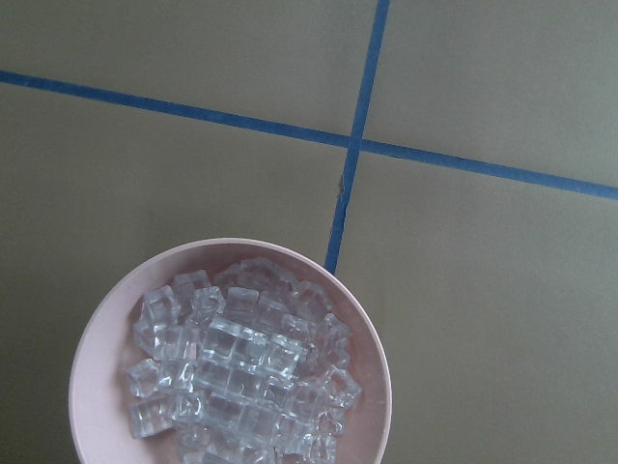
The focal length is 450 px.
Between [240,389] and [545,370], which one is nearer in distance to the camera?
[240,389]

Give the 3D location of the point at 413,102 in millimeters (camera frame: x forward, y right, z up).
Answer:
(381, 88, 109)

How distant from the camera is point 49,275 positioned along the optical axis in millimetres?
379

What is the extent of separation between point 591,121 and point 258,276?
31.0cm

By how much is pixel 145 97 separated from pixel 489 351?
14.28 inches

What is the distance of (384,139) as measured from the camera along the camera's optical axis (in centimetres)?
38.1

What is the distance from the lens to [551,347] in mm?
373

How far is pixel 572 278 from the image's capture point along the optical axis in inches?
14.76

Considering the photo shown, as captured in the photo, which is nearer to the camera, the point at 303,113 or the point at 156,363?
the point at 156,363

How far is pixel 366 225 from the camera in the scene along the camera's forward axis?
1.240 ft

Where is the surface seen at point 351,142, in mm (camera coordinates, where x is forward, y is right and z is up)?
(381, 36, 75)

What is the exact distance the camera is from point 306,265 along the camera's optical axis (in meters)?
0.286

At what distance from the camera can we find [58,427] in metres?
0.373

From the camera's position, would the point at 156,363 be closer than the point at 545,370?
Yes

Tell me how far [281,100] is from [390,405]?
10.05 inches

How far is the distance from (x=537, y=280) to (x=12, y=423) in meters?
0.459

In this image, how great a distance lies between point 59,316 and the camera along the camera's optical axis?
0.378 m

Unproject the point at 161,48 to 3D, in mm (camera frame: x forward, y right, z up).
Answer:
(385, -128, 157)

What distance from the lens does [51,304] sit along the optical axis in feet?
1.241

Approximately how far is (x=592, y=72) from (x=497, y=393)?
0.932ft

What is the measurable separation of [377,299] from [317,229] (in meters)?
0.077
